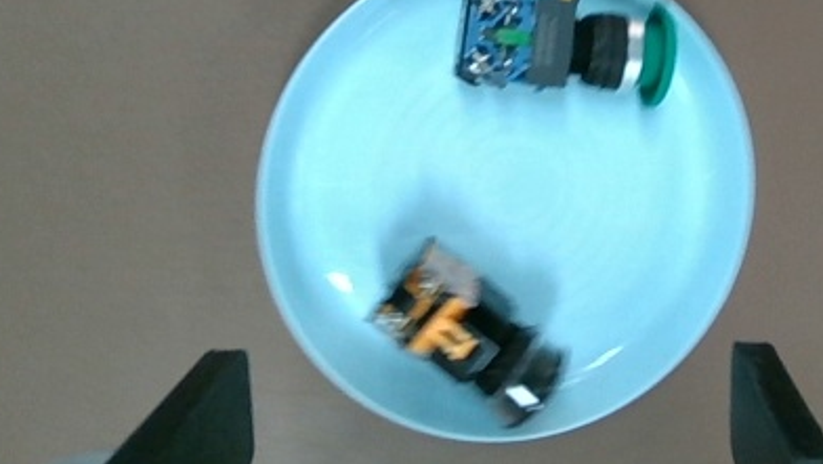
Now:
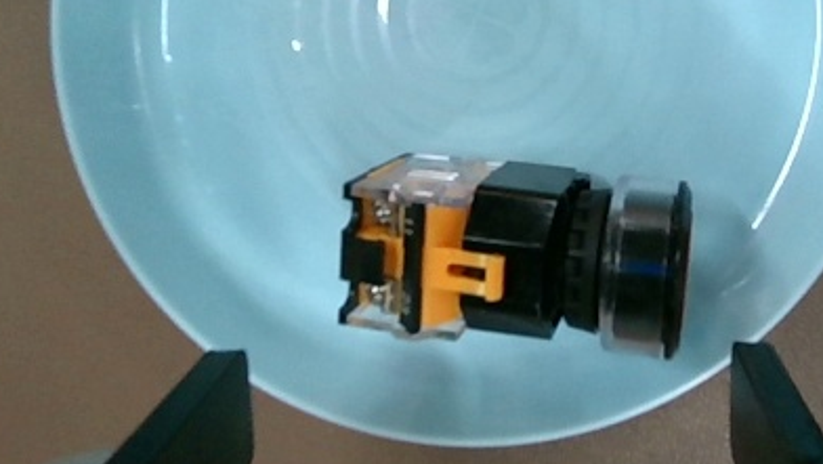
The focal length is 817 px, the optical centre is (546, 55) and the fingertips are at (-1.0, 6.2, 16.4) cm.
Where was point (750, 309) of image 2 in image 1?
[545, 419]
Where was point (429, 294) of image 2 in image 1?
[423, 336]
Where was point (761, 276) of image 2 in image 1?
[563, 404]
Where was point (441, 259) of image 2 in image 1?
[441, 323]
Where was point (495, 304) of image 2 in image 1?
[455, 359]
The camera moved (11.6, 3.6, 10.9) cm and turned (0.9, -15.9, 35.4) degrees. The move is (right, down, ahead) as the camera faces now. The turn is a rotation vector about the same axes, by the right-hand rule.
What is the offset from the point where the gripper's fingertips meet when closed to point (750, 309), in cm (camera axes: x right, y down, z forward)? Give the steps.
In image 1: (545, 419)
Lens distortion: small
Without the rotation = (545, 419) rotated by (-0.9, 15.9, -35.4) degrees = (1003, 318)
Disparity in x = 1003 − 750 = 253 px
Pixels from centre = 1003 − 546 = 457 px
Depth = (focal length × move right − pixels from centre × move ahead) ÷ disparity = (817 × 11.6 − 457 × 10.9) ÷ 253 = (9477.2 − 4981.3) ÷ 253 = 4495.9 ÷ 253 = 17.8 cm
Right of the camera = (x − centre x) × depth ÷ focal length = (750 − 546) × 17.8 ÷ 817 = 4.4 cm
Down from the camera = (y − centre y) × depth ÷ focal length = (309 − 55) × 17.8 ÷ 817 = 5.5 cm
From the fingertips = (right, down, depth) − fingertips = (4.4, 5.5, 17.8) − (-1.0, 6.2, 16.4) = (5.4, -0.7, 1.4) cm
If I closed now, would that point be between the fingertips? no
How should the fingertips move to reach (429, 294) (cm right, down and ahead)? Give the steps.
In image 1: (423, 336)
Lens distortion: small
Without the rotation = (423, 336) rotated by (-0.9, 15.9, -35.4) degrees = (833, 308)
Disparity in x = 833 − 429 = 404 px
Pixels from centre = 833 − 546 = 287 px
Depth = (focal length × move right − pixels from centre × move ahead) ÷ disparity = (817 × 11.6 − 287 × 10.9) ÷ 404 = (9477.2 − 3128.3) ÷ 404 = 6348.9 ÷ 404 = 15.7 cm
Right of the camera = (x − centre x) × depth ÷ focal length = (429 − 546) × 15.7 ÷ 817 = -2.2 cm
Down from the camera = (y − centre y) × depth ÷ focal length = (294 − 55) × 15.7 ÷ 817 = 4.6 cm
From the fingertips = (right, down, depth) − fingertips = (-2.2, 4.6, 15.7) − (-1.0, 6.2, 16.4) = (-1.2, -1.6, -0.7) cm
If I closed now, would that point be between the fingertips? maybe
